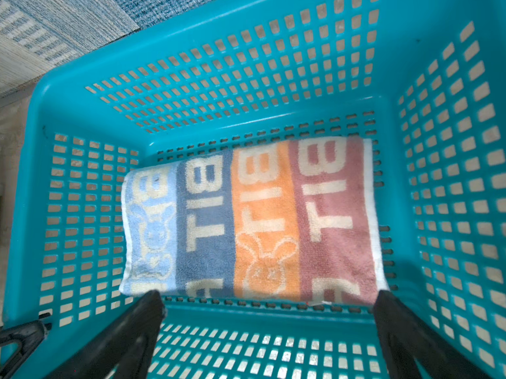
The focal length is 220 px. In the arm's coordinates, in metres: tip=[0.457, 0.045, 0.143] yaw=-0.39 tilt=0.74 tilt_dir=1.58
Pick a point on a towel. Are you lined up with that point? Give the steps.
Towel: pixel (250, 218)
Where the gripper would land if it went straight down: (307, 266)
Error right in the image: about -0.054 m
Error up in the image: about 0.040 m
Image right, in the arm's axes = (cos(yaw), sin(yaw)) = (cos(-0.39), sin(-0.39)) = (0.925, -0.380)
Image up, in the arm's axes = (-sin(yaw), cos(yaw)) = (0.380, 0.925)
Move = error right * image right + error up * image up = -0.054 * (0.925, -0.380) + 0.040 * (0.380, 0.925) = (-0.035, 0.058) m
Target = tip + move = (0.457, 0.045) + (-0.035, 0.058) = (0.422, 0.103) m
Distance to move = sqrt((-0.035)^2 + 0.058^2) = 0.068 m
Lined up (within 0.02 m)? 0.068 >= 0.02, so no
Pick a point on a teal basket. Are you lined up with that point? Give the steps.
Teal basket: pixel (196, 66)
Where the gripper would land if it went straight down: (307, 266)
Error right in the image: about -0.076 m
Error up in the image: about 0.158 m
Image right, in the arm's axes = (cos(yaw), sin(yaw)) = (cos(-0.39), sin(-0.39)) = (0.925, -0.380)
Image up, in the arm's axes = (-sin(yaw), cos(yaw)) = (0.380, 0.925)
Move = error right * image right + error up * image up = -0.076 * (0.925, -0.380) + 0.158 * (0.380, 0.925) = (-0.010, 0.175) m
Target = tip + move = (0.457, 0.045) + (-0.010, 0.175) = (0.447, 0.220) m
Distance to move = sqrt((-0.010)^2 + 0.175^2) = 0.175 m
Lined up (within 0.02 m)? 0.175 >= 0.02, so no
